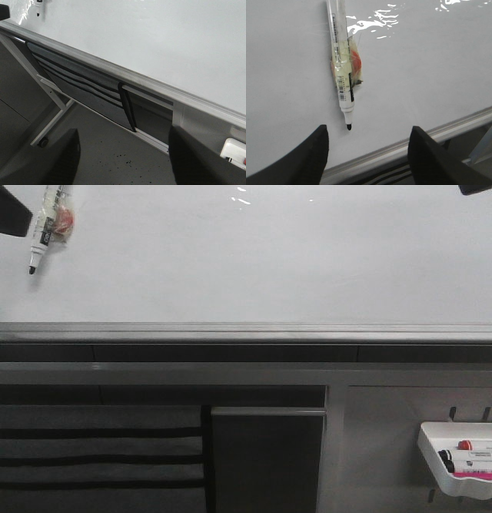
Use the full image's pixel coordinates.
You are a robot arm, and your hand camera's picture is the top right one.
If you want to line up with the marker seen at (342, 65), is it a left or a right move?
left
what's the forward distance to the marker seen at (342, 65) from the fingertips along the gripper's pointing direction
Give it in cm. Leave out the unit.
8.0
